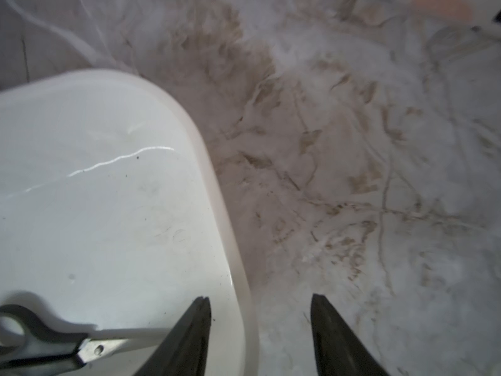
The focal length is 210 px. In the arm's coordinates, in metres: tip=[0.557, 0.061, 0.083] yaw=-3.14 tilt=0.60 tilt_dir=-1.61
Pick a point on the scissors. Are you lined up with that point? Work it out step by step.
Scissors: at (52, 353)
Going straight down, the gripper lands at: (260, 273)
Error right in the image ≈ -0.136 m
Error up in the image ≈ -0.046 m
Image right, in the arm's axes = (cos(yaw), sin(yaw)) = (cos(-3.14), sin(-3.14)) = (-1.000, -0.002)
Image up, in the arm's axes = (-sin(yaw), cos(yaw)) = (0.002, -1.000)
Move = error right · image right + error up · image up = -0.136 · (-1.000, -0.002) + (-0.046) · (0.002, -1.000) = (0.136, 0.046) m
New position = tip + move = (0.557, 0.061) + (0.136, 0.046) = (0.693, 0.107) m
Distance to move = √(0.136² + 0.046²) = 0.144 m
Lined up (within 0.02 m)? 0.144 ≥ 0.02, so no
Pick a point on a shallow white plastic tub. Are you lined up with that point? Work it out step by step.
Shallow white plastic tub: at (100, 231)
Going straight down, the gripper lands at: (260, 273)
Error right in the image ≈ -0.116 m
Error up in the image ≈ 0.027 m
Image right, in the arm's axes = (cos(yaw), sin(yaw)) = (cos(-3.14), sin(-3.14)) = (-1.000, -0.002)
Image up, in the arm's axes = (-sin(yaw), cos(yaw)) = (0.002, -1.000)
Move = error right · image right + error up · image up = -0.116 · (-1.000, -0.002) + 0.027 · (0.002, -1.000) = (0.116, -0.027) m
New position = tip + move = (0.557, 0.061) + (0.116, -0.027) = (0.673, 0.034) m
Distance to move = √(0.116² + (-0.027)²) = 0.119 m
Lined up (within 0.02 m)? 0.119 ≥ 0.02, so no
